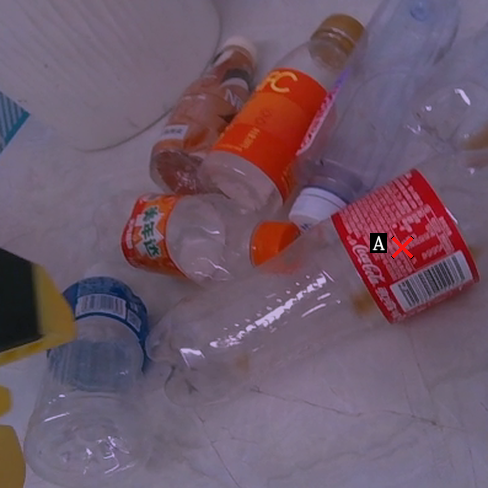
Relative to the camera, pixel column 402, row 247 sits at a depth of 208 millimeters.
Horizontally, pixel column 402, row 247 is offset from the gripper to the right.
